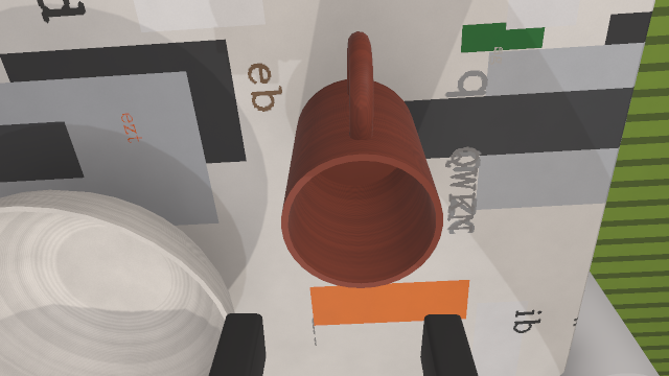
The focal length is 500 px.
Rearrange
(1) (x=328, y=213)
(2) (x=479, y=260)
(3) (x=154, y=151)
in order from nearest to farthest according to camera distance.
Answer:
(1) (x=328, y=213), (3) (x=154, y=151), (2) (x=479, y=260)

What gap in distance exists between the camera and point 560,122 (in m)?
0.295

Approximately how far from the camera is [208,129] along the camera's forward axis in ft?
0.977

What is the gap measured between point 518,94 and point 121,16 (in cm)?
22.1

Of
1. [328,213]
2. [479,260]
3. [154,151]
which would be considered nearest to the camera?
[328,213]

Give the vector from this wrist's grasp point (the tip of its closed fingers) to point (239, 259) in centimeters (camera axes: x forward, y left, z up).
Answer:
(19.1, 6.8, -0.4)

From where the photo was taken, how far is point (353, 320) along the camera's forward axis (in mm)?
375

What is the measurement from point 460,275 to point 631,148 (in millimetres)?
809

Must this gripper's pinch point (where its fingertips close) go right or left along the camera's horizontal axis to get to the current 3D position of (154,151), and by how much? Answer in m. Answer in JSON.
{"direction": "left", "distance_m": 0.112}

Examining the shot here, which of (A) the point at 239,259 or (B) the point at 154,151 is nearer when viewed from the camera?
(B) the point at 154,151

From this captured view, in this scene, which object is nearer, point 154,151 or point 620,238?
point 154,151

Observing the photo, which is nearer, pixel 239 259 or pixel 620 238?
pixel 239 259

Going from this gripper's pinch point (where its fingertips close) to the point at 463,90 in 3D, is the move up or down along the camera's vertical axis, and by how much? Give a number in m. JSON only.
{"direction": "up", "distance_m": 0.100}

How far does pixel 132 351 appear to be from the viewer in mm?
371

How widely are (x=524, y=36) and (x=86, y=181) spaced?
27.2cm

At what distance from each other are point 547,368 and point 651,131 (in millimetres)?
754

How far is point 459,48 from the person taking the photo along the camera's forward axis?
273mm

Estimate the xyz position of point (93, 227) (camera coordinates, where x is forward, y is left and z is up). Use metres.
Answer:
(0.329, 0.157, -0.026)

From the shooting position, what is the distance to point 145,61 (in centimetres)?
27.7

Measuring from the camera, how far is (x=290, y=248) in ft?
0.735

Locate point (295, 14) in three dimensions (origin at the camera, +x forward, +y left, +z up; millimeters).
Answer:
(265, 20, 91)

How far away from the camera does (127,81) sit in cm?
28.3

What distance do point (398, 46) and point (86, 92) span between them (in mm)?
177

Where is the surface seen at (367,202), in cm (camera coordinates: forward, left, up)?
(29.3, -1.9, -0.9)

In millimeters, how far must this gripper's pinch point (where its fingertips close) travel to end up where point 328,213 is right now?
126

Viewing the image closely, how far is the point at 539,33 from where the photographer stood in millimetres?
269

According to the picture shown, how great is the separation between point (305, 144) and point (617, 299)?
1194mm
